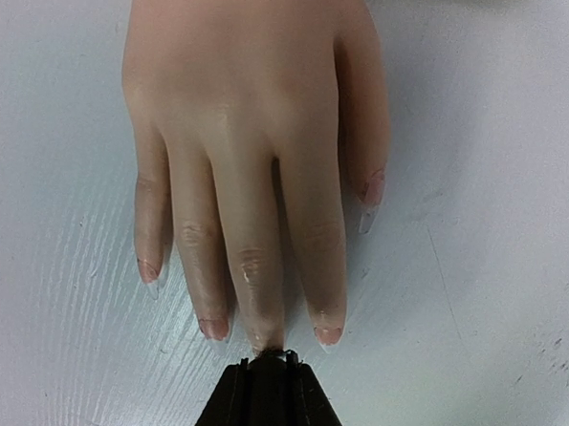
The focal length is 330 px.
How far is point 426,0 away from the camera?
0.11m

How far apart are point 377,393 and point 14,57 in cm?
23.4

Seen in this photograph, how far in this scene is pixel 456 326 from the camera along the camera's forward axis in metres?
0.13

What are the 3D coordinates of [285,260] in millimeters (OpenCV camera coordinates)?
(0, 16, 114)

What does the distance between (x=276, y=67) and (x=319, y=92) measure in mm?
14

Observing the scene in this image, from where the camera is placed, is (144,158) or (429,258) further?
(429,258)

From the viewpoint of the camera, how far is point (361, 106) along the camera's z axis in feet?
0.33

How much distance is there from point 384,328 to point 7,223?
17.9 centimetres

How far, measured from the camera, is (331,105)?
0.09 m

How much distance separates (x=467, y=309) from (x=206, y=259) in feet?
0.38

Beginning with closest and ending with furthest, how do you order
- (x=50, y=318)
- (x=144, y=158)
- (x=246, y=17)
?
(x=246, y=17) < (x=144, y=158) < (x=50, y=318)

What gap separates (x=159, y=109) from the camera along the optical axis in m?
0.09

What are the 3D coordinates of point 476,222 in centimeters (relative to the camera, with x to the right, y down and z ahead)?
(8.3, 0.4, 12.6)

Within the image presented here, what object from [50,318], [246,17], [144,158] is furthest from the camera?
[50,318]

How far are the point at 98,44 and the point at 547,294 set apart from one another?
0.24 m

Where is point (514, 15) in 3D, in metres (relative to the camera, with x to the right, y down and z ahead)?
(0.114, -0.095, 0.114)

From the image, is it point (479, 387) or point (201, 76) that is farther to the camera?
point (479, 387)

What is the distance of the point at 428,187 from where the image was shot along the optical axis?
123mm

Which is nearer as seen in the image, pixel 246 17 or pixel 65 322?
pixel 246 17

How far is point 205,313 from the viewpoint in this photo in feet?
0.38

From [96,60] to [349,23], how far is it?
0.327ft

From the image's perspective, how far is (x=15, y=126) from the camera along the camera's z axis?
11.1 cm

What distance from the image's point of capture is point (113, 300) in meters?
0.12
